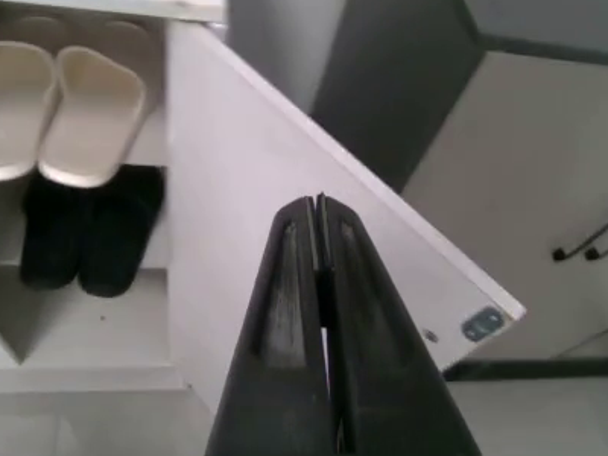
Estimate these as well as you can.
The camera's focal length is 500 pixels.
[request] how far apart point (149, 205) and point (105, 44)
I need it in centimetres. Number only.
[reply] 22.3
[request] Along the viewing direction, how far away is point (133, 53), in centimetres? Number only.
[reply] 56.8
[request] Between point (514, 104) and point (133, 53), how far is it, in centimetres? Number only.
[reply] 41.0
